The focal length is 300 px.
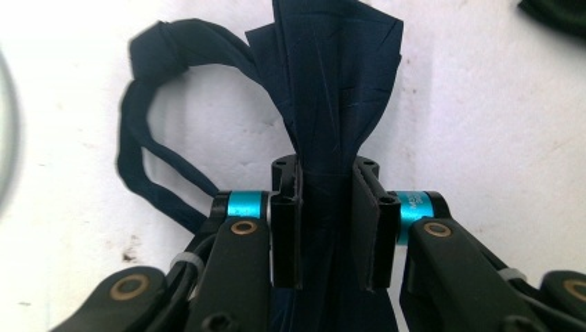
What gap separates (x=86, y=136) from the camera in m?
0.135

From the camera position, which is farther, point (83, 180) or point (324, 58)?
point (83, 180)

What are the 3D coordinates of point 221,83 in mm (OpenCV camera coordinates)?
(-30, -35, 126)

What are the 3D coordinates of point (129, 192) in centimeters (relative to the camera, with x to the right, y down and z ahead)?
(-7.3, 1.2, 13.3)

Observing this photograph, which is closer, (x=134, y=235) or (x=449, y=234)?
(x=449, y=234)

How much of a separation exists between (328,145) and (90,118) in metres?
0.115

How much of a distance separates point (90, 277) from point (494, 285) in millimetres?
158

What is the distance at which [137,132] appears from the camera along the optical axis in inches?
4.63

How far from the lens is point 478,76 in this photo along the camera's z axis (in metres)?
0.114

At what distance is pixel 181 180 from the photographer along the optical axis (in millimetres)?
130

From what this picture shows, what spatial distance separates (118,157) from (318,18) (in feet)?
0.341

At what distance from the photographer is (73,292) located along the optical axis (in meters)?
0.139

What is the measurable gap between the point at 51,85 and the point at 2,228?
73mm

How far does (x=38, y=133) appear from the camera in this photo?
138 millimetres

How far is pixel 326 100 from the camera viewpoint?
0.258 feet

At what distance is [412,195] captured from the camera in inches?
3.13

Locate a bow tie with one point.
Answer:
(332, 89)

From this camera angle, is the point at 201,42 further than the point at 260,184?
No
